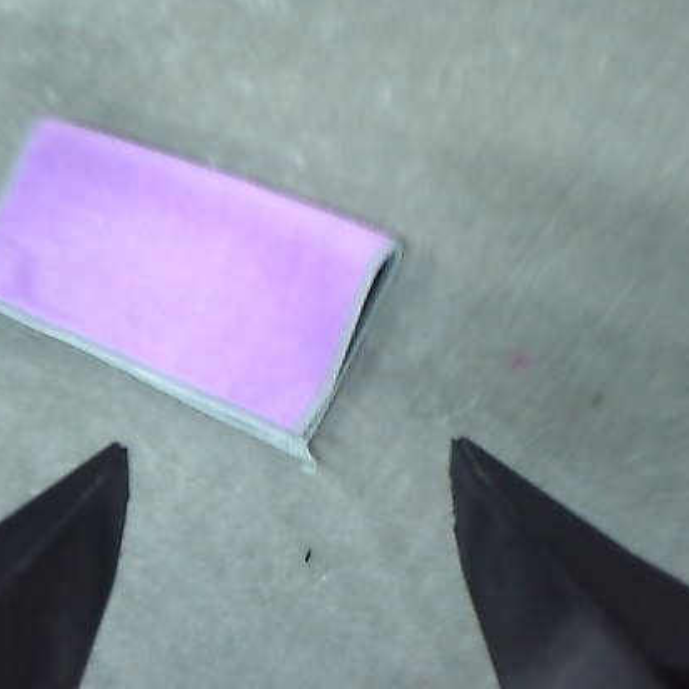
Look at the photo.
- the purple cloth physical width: 11.7 centimetres
